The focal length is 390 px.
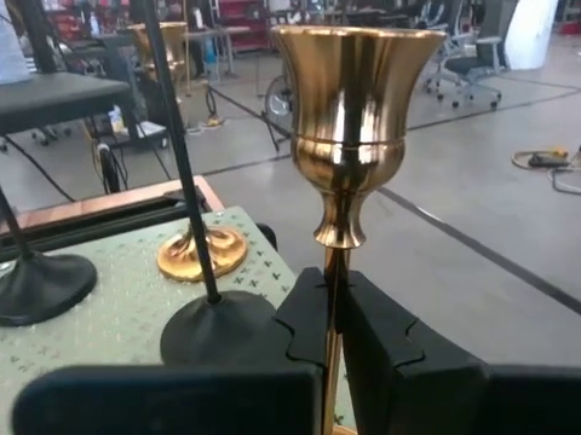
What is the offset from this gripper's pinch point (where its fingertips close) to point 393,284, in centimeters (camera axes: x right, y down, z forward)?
(44.0, 27.4, 160.1)

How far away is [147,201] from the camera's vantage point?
26.35 inches

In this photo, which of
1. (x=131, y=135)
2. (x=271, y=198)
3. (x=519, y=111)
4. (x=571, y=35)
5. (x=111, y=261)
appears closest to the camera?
(x=111, y=261)

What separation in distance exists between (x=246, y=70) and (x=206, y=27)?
76.1cm

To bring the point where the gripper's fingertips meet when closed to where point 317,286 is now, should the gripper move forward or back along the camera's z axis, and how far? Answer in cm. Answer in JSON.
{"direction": "back", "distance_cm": 1.9}

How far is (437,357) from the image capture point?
0.060 meters

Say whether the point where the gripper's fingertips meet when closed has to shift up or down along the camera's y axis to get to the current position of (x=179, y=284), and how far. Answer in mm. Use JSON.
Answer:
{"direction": "down", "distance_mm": 27}

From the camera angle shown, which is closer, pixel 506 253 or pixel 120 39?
pixel 506 253

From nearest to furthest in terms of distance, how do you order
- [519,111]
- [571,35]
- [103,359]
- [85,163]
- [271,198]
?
[103,359] < [271,198] < [85,163] < [519,111] < [571,35]

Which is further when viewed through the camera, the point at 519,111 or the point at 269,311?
the point at 519,111

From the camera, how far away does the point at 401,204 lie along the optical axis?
232.7 centimetres

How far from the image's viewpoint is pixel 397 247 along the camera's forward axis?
6.419 feet

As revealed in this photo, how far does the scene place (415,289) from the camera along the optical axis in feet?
5.498

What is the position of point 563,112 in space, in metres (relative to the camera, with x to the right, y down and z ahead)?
(2.543, -0.975, 3.609)

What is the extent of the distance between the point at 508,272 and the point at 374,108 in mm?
1919

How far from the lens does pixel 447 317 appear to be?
1521mm

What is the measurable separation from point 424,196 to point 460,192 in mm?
234

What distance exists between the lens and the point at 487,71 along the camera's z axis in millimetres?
3813

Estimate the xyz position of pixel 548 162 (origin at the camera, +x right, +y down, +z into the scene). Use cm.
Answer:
(179.6, -38.2, 269.5)

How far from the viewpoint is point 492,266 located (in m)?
1.767

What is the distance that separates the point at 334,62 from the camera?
77mm

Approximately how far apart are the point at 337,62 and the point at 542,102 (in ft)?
15.704

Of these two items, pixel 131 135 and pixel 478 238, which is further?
pixel 131 135

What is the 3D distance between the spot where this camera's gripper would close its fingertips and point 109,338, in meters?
0.175

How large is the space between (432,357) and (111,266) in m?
0.280

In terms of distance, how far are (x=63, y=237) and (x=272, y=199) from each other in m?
1.948

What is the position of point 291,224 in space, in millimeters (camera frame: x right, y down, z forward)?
(5, 38, 2225)
